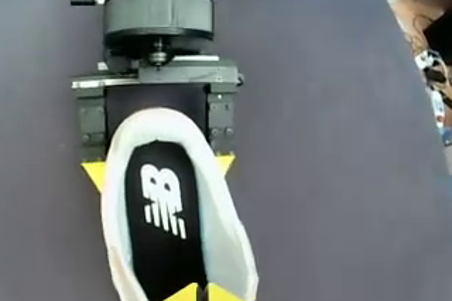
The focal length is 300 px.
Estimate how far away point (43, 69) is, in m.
0.277
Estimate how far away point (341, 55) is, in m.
0.337
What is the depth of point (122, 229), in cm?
20.1
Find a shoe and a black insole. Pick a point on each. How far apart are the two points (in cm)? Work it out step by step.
Shoe: pixel (173, 231), depth ≈ 23.2 cm
Black insole: pixel (160, 181), depth ≈ 23.7 cm
Gap in the image plane ≈ 4.0 cm
Depth gap = 23.7 - 23.2 = 0.5 cm
Total distance = √(gap in the image plane² + depth gap²) = √(4.0² + 0.5²) = 4.0 cm
